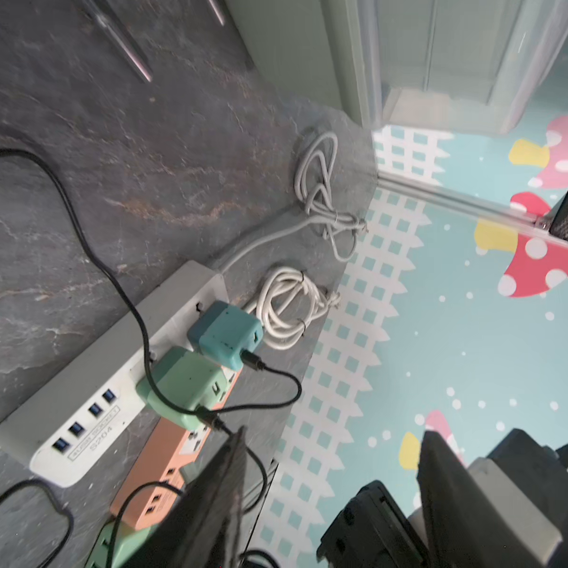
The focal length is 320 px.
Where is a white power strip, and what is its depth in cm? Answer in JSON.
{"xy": [94, 408], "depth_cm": 19.6}
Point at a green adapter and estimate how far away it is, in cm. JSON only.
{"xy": [180, 384], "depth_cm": 22.0}
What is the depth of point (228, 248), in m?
0.321
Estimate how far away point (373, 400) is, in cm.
76.4
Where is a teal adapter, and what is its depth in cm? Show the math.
Location: (225, 334)
Edges: (198, 319), (254, 350)
Size in pixels = √((254 - 198)² + (350 - 319)²) = 64 px
Real size ≈ 5.2 cm
Depth = focal length × real size / size in pixels = 320 × 5.2 / 64 = 26.0 cm
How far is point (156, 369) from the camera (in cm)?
22.8
